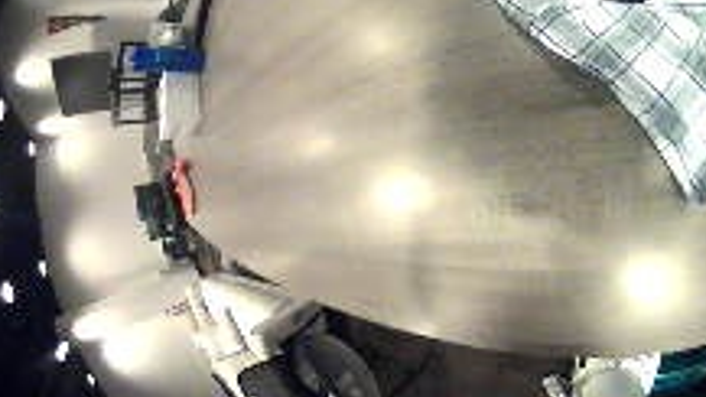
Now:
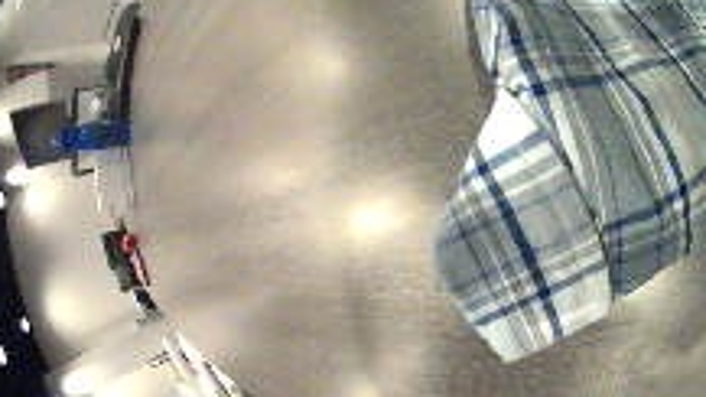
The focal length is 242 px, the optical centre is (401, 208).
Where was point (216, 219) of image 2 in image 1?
[329, 96]
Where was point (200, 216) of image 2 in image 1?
[307, 100]
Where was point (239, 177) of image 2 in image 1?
[369, 56]
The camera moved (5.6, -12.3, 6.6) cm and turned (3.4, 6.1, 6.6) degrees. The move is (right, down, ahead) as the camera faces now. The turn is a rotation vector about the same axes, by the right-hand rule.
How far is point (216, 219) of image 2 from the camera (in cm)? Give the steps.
Match in image 1: (329, 96)
Lens distortion: too large to triangulate
Estimated depth ≈ 21.3 cm
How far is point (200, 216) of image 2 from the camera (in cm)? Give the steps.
Match in image 1: (307, 100)
Lens distortion: too large to triangulate
Estimated depth ≈ 23.1 cm
